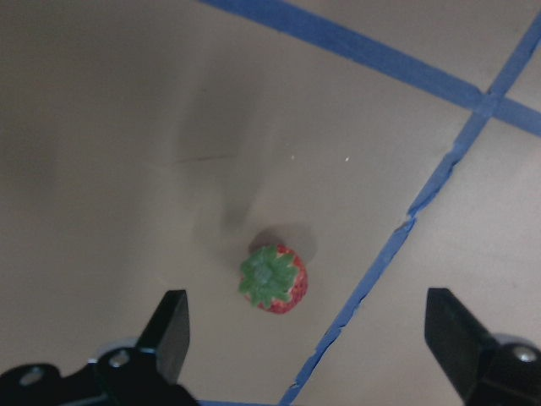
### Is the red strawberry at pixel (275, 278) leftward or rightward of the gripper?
Left.

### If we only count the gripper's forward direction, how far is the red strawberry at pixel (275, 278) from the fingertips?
1.4 cm.

